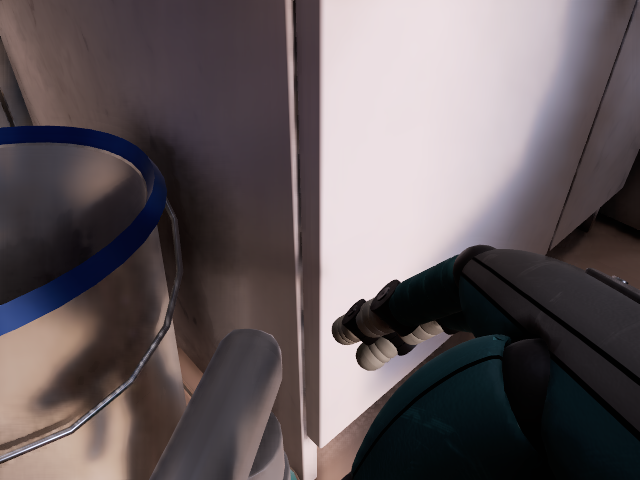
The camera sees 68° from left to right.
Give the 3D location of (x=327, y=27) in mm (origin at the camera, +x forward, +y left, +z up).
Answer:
(172, -3, 77)

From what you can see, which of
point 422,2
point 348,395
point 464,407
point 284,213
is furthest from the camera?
point 348,395

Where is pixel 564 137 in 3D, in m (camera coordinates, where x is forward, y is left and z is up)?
(0.394, -0.204, 0.085)

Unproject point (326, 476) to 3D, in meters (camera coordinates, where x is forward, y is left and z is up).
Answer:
(0.396, -0.005, -0.198)

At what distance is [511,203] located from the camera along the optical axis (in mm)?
377

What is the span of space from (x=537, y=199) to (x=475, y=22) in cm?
22.6

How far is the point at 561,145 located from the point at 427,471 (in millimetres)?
392

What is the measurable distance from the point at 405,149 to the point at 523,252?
0.147 m

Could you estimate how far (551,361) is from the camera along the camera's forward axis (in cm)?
6.9

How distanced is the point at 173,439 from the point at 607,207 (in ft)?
2.379

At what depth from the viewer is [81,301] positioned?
0.219 metres

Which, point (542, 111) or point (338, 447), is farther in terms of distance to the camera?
point (338, 447)

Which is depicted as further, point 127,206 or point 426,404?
point 127,206

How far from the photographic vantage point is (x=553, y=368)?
0.068 m

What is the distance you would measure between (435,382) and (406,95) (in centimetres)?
17.3

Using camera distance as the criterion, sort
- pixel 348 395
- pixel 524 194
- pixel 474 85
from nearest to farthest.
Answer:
pixel 474 85 < pixel 348 395 < pixel 524 194

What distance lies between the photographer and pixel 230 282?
1.075 feet

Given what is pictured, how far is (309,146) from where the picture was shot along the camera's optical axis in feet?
0.670

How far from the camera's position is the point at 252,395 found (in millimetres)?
151

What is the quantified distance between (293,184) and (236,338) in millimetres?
84

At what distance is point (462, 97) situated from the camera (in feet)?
0.843

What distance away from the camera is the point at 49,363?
0.719 feet

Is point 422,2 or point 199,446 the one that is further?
point 422,2
